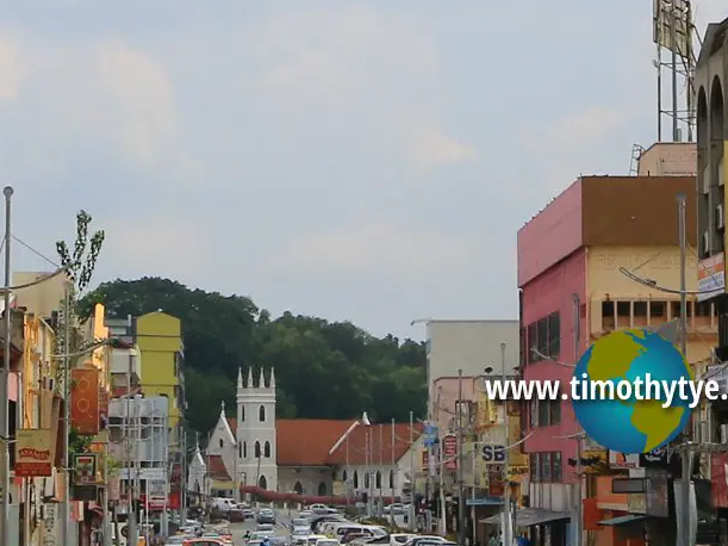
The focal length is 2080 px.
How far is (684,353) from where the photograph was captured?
58.4 m

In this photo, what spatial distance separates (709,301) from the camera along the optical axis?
2696 inches

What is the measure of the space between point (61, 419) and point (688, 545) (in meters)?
27.8

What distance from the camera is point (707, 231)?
69.8 metres

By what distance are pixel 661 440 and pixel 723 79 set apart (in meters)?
12.5

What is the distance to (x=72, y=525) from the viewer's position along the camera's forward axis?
6746cm

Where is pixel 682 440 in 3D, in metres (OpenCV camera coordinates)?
(10.10, 5.31, 65.56)

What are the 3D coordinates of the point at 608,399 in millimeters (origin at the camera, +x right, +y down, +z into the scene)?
(7887, 4097, 66818)

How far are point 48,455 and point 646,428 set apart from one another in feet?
64.5

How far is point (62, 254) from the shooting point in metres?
74.9

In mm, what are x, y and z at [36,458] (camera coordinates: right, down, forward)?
(-8454, 4789, 54038)

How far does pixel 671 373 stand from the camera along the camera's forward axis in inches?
2520

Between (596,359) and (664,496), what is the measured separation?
569 cm

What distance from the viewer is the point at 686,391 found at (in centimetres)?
6125

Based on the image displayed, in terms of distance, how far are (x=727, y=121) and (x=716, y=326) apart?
11.9 metres

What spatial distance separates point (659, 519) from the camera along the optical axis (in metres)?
73.2

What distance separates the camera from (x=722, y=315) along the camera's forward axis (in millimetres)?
67642
